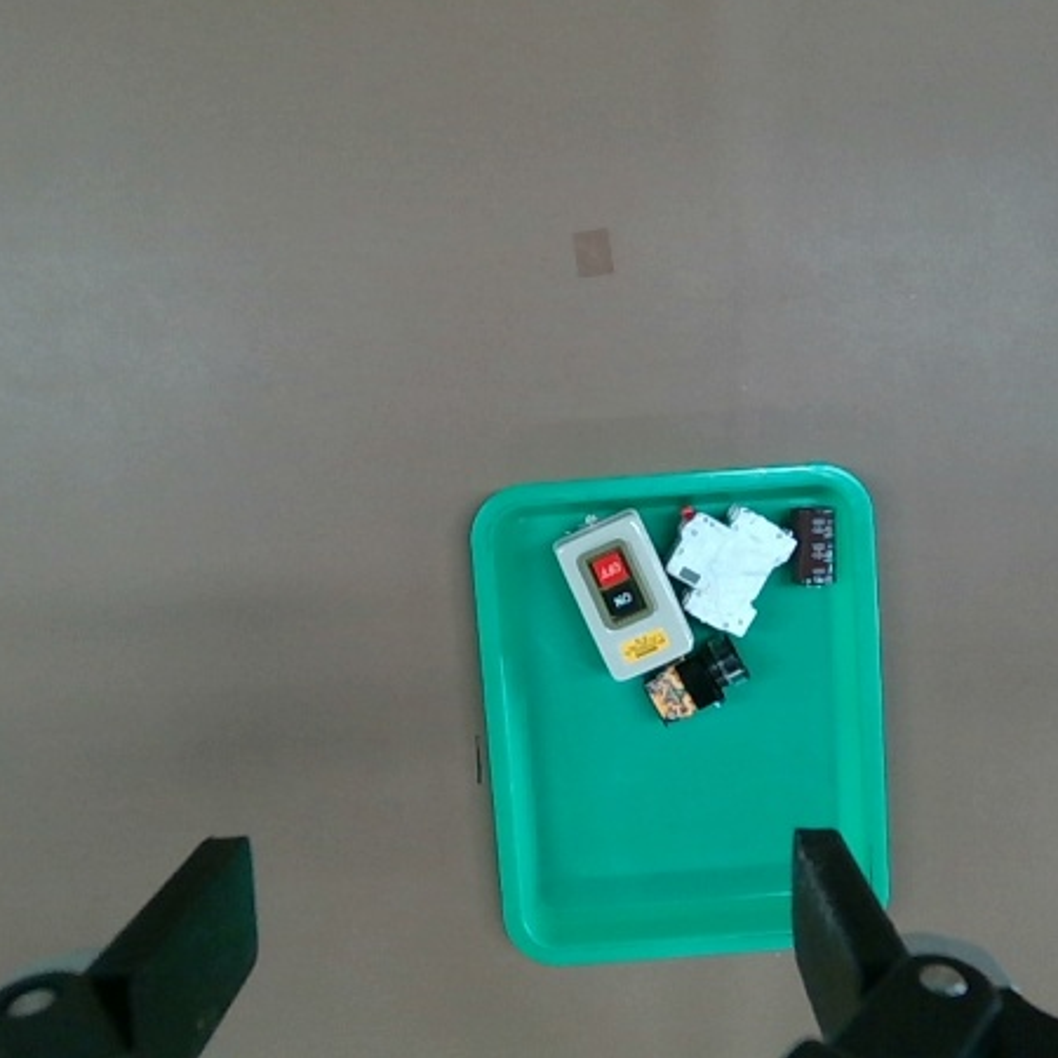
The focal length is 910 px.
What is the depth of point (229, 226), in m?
0.60
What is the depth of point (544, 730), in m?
0.63
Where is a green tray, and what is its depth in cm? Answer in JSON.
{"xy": [643, 831], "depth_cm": 64.0}
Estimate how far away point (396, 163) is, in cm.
59.5
